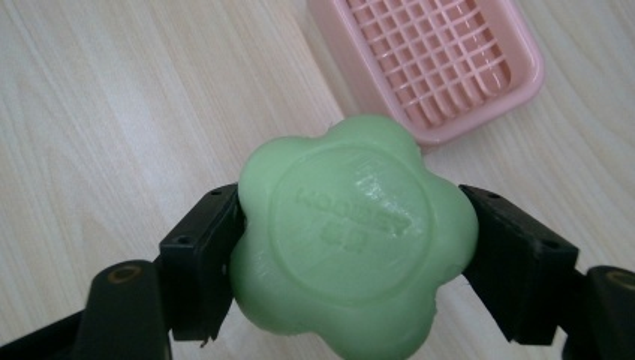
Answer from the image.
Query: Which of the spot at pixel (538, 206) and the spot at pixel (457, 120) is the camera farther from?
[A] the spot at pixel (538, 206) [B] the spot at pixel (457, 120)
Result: A
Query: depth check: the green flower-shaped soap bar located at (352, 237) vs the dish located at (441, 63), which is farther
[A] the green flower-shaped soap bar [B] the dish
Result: B
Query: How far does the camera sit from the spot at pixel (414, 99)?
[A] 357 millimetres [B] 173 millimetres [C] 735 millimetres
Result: B
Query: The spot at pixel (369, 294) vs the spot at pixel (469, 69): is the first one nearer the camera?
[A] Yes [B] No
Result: A
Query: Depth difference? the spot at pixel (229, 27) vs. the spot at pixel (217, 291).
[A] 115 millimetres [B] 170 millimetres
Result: A
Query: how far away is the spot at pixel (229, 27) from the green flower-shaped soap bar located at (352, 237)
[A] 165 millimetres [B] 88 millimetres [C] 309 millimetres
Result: A
